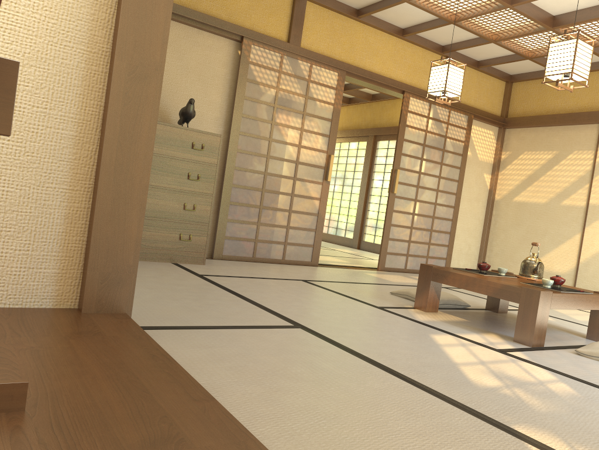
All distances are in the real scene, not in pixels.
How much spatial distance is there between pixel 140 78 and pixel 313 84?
393 cm

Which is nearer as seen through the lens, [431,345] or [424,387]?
[424,387]

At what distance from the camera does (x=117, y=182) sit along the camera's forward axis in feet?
6.52

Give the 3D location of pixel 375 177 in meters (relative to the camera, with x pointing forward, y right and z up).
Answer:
(9.97, 1.46, 0.91)

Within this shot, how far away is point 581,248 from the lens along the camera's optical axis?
6534 millimetres

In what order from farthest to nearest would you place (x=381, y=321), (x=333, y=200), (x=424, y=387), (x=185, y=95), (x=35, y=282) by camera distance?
(x=333, y=200) → (x=185, y=95) → (x=381, y=321) → (x=424, y=387) → (x=35, y=282)

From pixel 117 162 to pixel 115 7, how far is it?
1.95 ft

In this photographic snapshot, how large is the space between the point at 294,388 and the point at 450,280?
2.19m

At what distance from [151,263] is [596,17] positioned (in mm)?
4848

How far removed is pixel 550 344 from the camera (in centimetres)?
336

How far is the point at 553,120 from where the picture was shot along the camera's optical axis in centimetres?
694

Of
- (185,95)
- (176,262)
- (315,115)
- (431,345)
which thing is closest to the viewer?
(431,345)

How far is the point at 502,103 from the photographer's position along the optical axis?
301 inches

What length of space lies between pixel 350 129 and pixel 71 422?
32.6 feet

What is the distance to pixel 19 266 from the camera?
1905 millimetres

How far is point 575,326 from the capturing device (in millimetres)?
4249

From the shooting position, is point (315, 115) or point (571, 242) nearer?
point (315, 115)

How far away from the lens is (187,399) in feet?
4.26

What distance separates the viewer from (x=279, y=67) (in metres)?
5.47

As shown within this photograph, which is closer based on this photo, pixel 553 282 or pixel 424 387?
pixel 424 387

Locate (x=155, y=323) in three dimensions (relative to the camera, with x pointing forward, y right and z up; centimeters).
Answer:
(247, -69, -47)

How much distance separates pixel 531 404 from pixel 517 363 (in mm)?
674

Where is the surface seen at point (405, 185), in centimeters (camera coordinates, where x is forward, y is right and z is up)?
(662, 135, 50)
